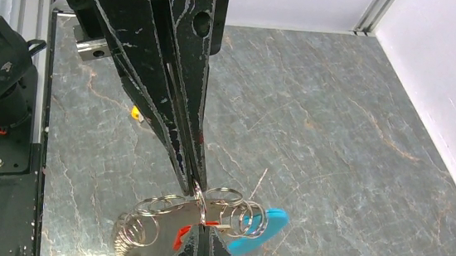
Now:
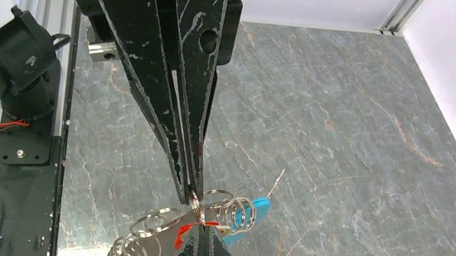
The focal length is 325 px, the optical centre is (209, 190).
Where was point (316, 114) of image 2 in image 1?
[295, 114]
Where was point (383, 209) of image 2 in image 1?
[364, 204]
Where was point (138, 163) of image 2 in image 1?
[120, 168]
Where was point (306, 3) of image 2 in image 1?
[281, 6]
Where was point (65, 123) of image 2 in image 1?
[44, 130]
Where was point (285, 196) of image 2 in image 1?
[269, 195]
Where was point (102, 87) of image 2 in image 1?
[81, 93]
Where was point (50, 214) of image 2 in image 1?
[32, 223]
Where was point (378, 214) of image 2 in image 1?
[359, 209]
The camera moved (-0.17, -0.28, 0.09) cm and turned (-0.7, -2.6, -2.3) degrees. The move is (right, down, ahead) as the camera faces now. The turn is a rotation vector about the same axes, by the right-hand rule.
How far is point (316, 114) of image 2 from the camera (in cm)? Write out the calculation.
In image 1: (295, 114)
Lens distortion: small
Without the rotation = (295, 114) rotated by (0.7, 2.6, 2.3) degrees = (314, 113)
Parallax in x = 314 - 316 = -2 px, too small to triangulate
Depth by eye: about 58.4 cm
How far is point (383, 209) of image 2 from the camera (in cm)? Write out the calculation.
In image 1: (364, 204)
Lens distortion: small
Without the rotation = (364, 204) rotated by (0.7, 2.6, 2.3) degrees = (382, 207)
Parallax in y = 207 - 209 = -2 px, too small to triangulate
Depth by eye: about 52.0 cm
